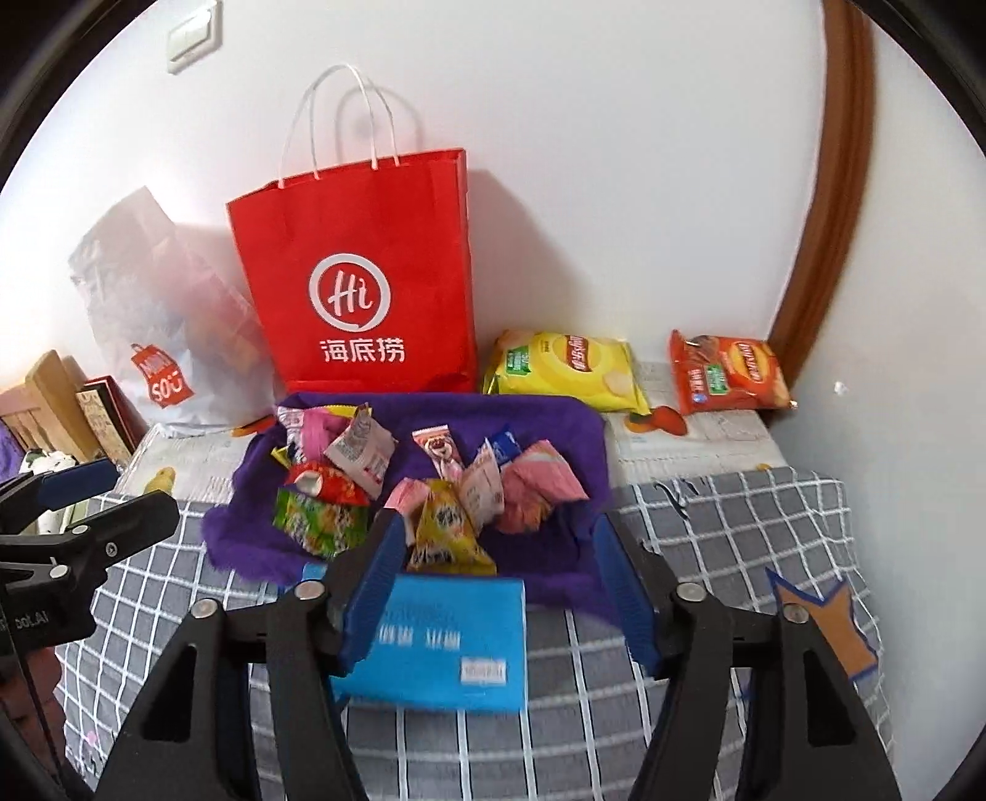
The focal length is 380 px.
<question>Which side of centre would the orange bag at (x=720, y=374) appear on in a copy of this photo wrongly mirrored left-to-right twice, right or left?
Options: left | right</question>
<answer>right</answer>
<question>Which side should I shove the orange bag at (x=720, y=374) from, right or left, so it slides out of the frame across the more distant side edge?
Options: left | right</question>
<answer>right</answer>
